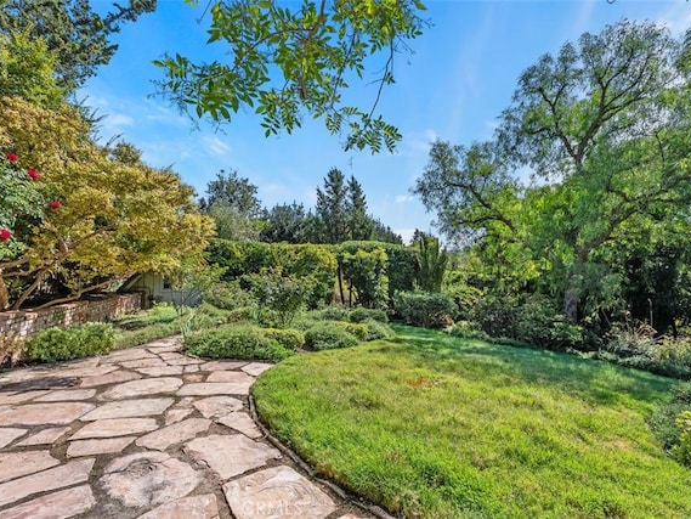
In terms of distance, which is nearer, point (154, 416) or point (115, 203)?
point (154, 416)

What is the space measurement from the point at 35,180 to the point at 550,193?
32.6 feet

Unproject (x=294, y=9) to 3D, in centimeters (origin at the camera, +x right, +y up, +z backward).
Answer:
(-23, 116, -166)

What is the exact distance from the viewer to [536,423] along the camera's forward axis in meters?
2.88

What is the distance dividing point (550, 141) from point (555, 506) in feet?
31.0

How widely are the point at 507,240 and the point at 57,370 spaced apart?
953 cm

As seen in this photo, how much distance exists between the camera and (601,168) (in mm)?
6731

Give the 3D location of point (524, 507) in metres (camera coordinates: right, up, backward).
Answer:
(0.95, -1.32, -1.87)

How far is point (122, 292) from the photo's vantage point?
34.8ft

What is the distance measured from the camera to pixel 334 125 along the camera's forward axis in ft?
6.80

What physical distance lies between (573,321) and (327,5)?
8593 mm

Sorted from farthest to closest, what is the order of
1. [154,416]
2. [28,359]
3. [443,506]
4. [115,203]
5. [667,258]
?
[667,258] → [115,203] → [28,359] → [154,416] → [443,506]

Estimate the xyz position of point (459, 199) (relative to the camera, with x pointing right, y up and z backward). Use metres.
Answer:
(3.14, 1.63, -9.67)

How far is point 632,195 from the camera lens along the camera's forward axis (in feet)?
22.2

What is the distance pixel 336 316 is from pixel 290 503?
661cm

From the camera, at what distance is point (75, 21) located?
38.3ft

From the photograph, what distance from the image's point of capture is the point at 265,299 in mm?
6657

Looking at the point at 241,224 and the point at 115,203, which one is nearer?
the point at 115,203

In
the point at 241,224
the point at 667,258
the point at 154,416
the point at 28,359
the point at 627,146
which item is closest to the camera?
the point at 154,416

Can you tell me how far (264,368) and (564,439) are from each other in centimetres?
325

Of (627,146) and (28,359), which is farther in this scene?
(627,146)

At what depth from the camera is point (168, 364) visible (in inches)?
184

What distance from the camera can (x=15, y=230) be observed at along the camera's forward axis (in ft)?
20.0
